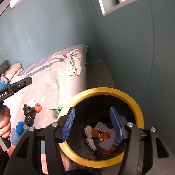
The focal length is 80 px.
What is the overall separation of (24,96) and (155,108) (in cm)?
92.9

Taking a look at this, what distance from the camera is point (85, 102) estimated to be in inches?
12.93

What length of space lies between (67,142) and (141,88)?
374mm

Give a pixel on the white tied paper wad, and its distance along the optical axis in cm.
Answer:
(90, 137), 38.3 cm

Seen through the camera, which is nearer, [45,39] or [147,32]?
[147,32]

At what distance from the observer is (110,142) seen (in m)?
0.299

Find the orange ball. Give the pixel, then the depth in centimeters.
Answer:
(38,107), 40.4 centimeters

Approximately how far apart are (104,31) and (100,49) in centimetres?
77.9

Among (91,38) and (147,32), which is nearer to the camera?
(147,32)

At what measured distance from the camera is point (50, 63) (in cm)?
85.8

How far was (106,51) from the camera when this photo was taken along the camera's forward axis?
3.529 feet

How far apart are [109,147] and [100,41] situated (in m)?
1.645

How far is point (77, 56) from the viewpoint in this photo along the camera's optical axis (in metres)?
0.875

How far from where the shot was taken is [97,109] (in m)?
0.353

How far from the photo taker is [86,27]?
1270mm

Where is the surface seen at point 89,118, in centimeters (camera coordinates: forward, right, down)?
(38.9, 1.1, 15.3)

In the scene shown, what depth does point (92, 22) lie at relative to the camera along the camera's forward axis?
1.202 m

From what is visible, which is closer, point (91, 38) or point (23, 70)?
point (91, 38)

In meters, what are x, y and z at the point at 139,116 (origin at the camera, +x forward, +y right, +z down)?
(0.193, 0.147, 0.085)

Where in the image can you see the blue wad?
(19, 127)

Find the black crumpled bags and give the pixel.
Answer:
(29, 114)
